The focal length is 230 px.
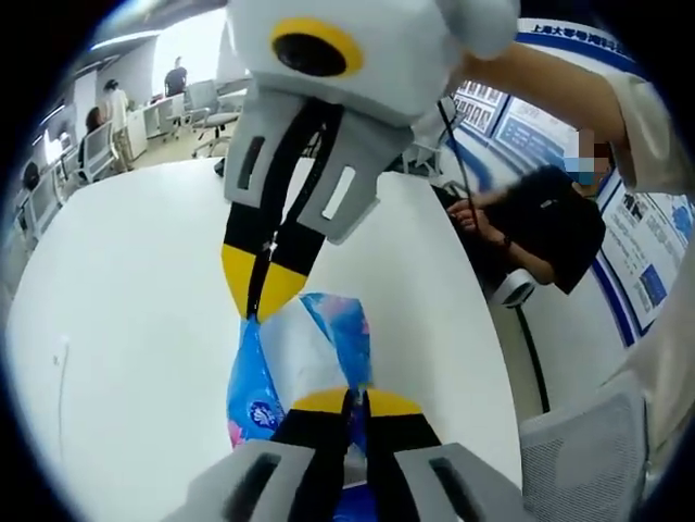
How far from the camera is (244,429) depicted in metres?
0.106

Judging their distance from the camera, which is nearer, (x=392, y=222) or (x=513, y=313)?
(x=392, y=222)

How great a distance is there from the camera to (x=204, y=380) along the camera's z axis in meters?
0.152

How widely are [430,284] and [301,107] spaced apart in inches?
9.55

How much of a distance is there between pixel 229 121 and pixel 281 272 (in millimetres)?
2560

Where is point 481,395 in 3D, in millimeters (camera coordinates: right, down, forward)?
(131, 118, 196)

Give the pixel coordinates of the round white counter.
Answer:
(141,326)

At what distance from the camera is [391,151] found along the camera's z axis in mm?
88

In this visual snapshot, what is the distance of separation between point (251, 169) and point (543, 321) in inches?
66.92

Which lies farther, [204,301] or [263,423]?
[204,301]

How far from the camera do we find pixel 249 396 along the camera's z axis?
112 millimetres

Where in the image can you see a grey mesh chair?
[586, 446]

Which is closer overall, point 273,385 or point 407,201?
point 273,385

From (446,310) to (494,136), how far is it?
2203mm

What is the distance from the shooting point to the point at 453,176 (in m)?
2.082

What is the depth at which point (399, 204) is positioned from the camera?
1.217ft

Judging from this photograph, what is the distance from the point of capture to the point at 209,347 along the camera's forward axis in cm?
17.0

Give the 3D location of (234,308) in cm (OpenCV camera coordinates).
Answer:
(-12.1, 2.4, 20.0)

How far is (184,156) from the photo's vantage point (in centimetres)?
174.1
